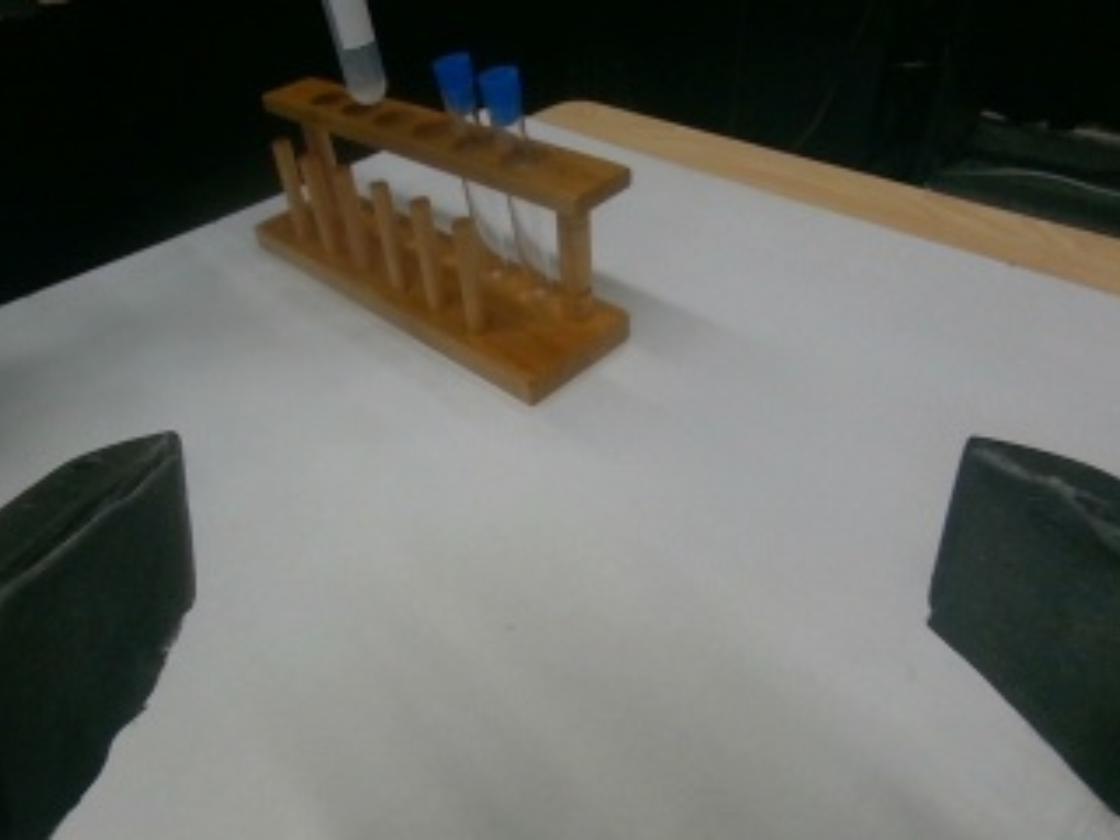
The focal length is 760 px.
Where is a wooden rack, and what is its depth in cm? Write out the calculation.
Location: (523, 327)
Endpoints: (411, 334), (472, 126)
Size in pixels = sqrt((472 - 411)**2 + (334 - 126)**2) = 217 px
Actual size ~ 10.1 cm
Depth = focal length * actual size / size in pixels = 760 * 10.1 / 217 = 35.4 cm
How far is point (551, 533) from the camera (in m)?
0.281
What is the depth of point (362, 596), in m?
0.268
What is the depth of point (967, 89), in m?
1.512
